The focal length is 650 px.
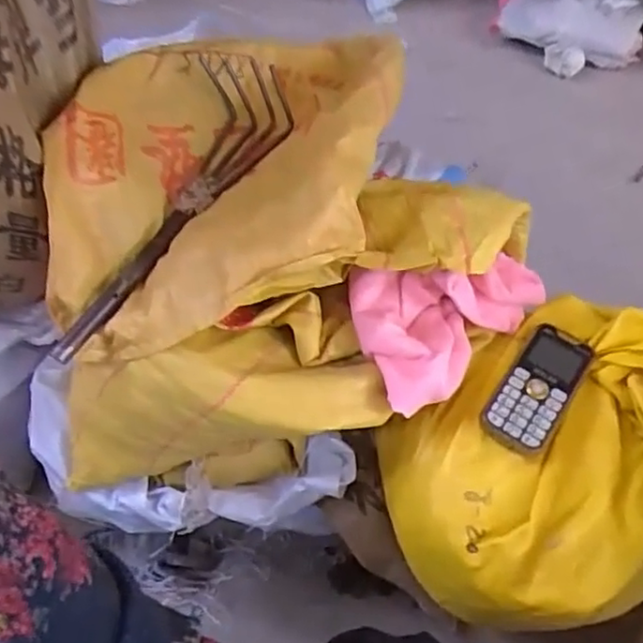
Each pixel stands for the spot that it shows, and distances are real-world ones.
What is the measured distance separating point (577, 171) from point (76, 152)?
142.1 cm

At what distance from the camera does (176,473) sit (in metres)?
0.649

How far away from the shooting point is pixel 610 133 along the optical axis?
1.669 metres

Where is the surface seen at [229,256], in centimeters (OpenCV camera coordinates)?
(-7.1, -5.0, 50.1)

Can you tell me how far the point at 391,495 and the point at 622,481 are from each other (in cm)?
19.5

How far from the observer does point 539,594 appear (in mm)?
517

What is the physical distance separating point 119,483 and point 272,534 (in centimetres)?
35.7

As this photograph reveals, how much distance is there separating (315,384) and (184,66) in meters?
0.347

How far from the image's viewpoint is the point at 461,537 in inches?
21.06

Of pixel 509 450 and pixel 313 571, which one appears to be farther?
pixel 313 571

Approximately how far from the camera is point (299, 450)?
64.7cm

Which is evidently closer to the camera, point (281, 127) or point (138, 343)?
point (138, 343)

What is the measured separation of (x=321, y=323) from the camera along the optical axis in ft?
1.906

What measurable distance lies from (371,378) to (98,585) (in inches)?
10.75

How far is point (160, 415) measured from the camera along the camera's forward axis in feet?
1.814

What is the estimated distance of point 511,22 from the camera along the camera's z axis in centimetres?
169.4

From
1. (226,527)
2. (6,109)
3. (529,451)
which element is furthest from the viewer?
(226,527)

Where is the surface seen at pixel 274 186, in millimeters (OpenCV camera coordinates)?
(-40, -115, 554)

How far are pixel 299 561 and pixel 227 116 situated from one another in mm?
619

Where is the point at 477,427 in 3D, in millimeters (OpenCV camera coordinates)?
(135, 92, 563)

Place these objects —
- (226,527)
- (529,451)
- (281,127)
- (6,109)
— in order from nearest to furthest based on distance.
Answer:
(6,109) < (529,451) < (281,127) < (226,527)

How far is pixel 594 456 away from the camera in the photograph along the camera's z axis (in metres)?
0.551

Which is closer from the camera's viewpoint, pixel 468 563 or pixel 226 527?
pixel 468 563
